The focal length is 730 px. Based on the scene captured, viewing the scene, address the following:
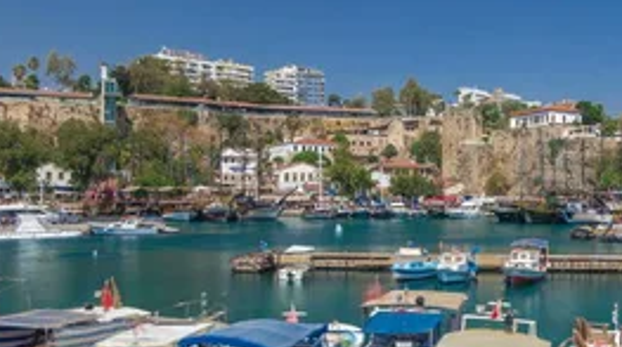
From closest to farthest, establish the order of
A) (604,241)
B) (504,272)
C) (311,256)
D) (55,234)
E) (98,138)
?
(504,272)
(311,256)
(604,241)
(55,234)
(98,138)

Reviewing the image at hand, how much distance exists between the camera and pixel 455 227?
6694 centimetres

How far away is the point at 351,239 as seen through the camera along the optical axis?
186ft

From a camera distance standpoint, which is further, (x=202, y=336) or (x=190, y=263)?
(x=190, y=263)

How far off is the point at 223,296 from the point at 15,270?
50.3ft

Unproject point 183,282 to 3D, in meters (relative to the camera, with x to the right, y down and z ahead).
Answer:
(-5.70, 5.07, 36.84)

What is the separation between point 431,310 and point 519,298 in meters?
14.7

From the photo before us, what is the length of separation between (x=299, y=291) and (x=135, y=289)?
7.24 m

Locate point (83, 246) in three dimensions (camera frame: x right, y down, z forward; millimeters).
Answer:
(-15012, 4895, 54987)

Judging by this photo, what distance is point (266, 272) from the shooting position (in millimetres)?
39386

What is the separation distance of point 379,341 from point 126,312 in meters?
5.92

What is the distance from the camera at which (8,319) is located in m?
16.5

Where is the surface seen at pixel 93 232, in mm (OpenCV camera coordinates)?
(-16591, 4527, 63192)

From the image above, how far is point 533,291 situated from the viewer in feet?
105

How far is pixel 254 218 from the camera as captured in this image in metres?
77.7

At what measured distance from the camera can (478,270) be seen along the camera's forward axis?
3796cm

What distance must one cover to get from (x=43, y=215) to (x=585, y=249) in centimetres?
4415

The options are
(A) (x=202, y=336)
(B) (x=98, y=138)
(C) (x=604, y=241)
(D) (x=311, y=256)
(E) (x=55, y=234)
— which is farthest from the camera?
(B) (x=98, y=138)

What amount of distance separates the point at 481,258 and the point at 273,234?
82.6 feet

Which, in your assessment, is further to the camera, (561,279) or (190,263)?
(190,263)

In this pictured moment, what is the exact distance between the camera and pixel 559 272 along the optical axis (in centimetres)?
3689

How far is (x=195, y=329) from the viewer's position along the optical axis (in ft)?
50.1

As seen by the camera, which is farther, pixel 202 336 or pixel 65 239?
pixel 65 239
